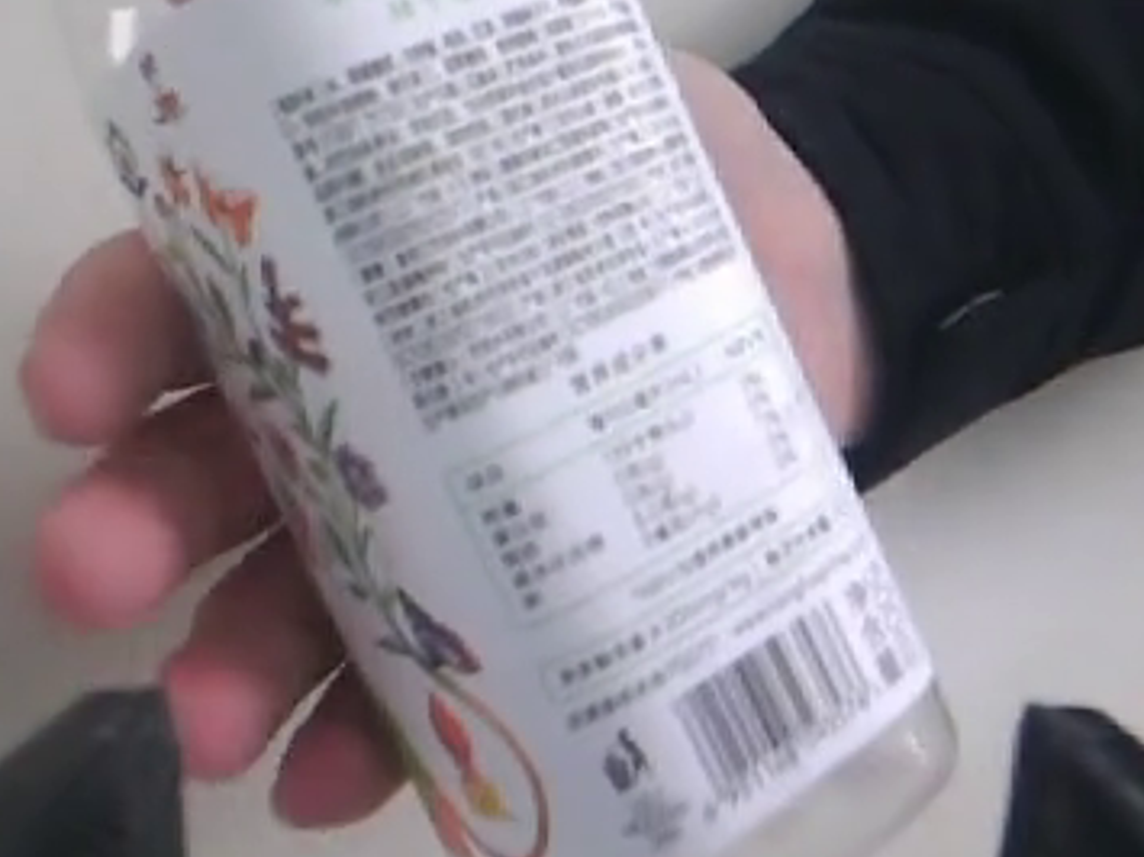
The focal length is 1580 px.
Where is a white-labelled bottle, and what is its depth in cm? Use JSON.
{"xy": [385, 98], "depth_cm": 15.1}
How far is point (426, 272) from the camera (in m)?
0.152
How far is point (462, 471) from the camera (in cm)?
15.4
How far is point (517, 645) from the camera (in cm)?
15.6
